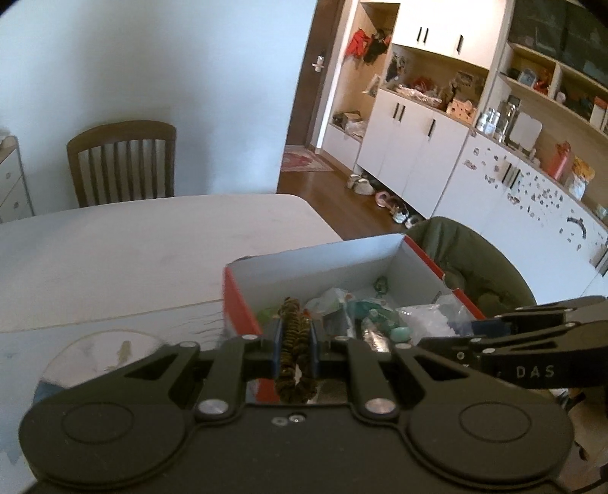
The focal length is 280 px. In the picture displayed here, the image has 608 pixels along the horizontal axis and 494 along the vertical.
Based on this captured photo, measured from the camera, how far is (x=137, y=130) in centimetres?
78.0

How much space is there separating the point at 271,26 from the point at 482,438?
3.616ft

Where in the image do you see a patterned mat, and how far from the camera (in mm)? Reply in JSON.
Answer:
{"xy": [106, 354], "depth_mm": 266}

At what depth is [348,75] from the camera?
2262 millimetres

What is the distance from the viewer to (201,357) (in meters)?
0.084

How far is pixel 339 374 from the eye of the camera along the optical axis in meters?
0.095

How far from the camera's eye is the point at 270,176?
110.1 centimetres

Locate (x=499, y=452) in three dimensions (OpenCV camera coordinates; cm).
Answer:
(3.8, 4.0, 3.5)

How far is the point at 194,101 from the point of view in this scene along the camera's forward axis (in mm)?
832

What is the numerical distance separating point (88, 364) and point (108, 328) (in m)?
0.064

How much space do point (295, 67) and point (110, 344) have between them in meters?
1.004

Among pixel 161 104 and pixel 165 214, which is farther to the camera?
pixel 161 104

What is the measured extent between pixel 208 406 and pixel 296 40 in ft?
3.569

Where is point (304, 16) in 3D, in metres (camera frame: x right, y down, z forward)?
(-0.015, -0.863, 0.731)

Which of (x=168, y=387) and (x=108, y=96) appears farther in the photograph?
(x=108, y=96)

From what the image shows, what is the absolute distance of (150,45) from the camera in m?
0.627

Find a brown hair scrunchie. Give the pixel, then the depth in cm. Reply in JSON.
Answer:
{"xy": [291, 358], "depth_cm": 12.3}

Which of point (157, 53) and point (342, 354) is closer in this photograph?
point (342, 354)

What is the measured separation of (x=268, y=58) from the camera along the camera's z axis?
0.806 meters
